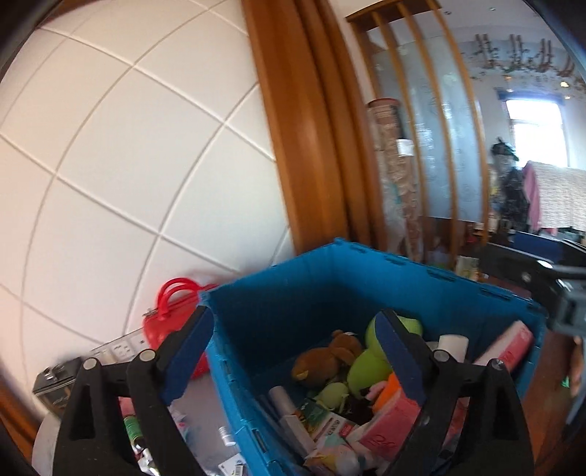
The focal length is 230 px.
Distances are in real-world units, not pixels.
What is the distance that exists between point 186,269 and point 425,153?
4.589 ft

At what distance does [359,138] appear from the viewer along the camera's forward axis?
2.748 feet

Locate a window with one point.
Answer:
(537,128)

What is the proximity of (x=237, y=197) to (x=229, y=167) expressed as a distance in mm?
105

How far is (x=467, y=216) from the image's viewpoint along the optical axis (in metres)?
1.030

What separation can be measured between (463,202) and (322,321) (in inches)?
43.84

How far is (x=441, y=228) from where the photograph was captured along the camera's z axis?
1228 millimetres

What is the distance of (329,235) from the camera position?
2.729 feet

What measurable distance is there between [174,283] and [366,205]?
2.565 ft

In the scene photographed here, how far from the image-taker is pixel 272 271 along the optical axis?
0.555 metres

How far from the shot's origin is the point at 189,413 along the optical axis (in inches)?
17.29

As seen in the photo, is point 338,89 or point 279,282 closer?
point 279,282

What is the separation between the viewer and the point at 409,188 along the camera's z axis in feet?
3.421

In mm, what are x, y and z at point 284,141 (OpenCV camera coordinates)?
(-23, -345, 674)

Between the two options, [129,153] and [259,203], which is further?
[259,203]

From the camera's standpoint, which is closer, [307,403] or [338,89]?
[307,403]

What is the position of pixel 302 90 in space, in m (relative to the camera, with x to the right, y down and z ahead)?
(0.039, -0.549, 0.647)

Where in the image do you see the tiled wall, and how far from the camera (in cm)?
(121, 147), 46.9 cm

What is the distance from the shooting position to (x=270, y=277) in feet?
1.819
